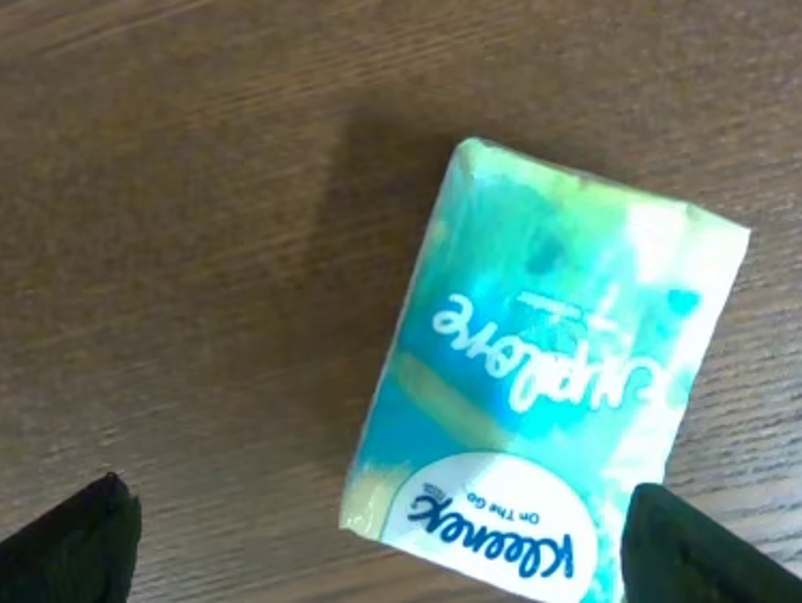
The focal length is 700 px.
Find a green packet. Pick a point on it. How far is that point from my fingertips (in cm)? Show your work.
Where the fingertips would meet: at (374, 517), depth ≈ 9.5 cm
Green packet: at (575, 267), depth ≈ 11.7 cm
Ahead = object depth − fingertip depth = 11.7 − 9.5 = 2.2 cm
Right of the fingertips ≈ 3.4 cm
Down from the fingertips ≈ -3.4 cm
Total distance = √(ahead² + right² + down²) = √(2.2² + 3.4² + (-3.4)²) = 5.3 cm
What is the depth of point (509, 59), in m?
0.14
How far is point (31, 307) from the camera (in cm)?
15.5
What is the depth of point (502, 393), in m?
0.12
